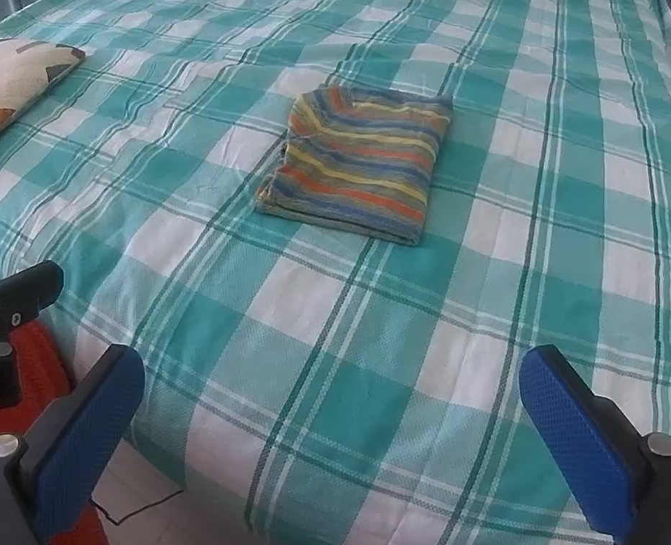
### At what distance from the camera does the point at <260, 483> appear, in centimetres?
37.7 centimetres

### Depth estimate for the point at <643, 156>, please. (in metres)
0.551 metres

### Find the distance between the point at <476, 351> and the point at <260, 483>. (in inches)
9.4 inches

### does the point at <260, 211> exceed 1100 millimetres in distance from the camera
no

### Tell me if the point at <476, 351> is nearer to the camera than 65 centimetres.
yes

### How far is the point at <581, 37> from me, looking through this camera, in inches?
32.1 inches

